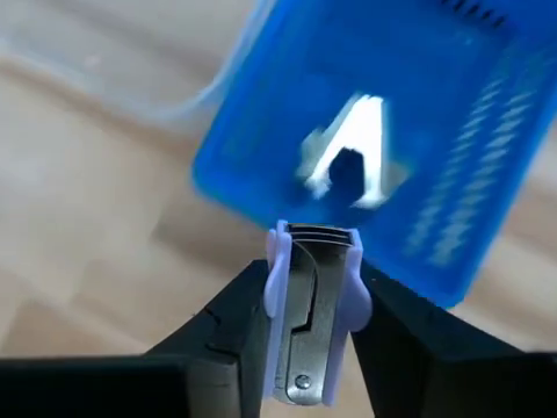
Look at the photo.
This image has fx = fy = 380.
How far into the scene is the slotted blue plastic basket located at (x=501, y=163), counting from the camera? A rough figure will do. 6 in.
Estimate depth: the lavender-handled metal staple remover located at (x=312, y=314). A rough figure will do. 4 in.
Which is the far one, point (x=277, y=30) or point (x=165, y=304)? Point (x=165, y=304).
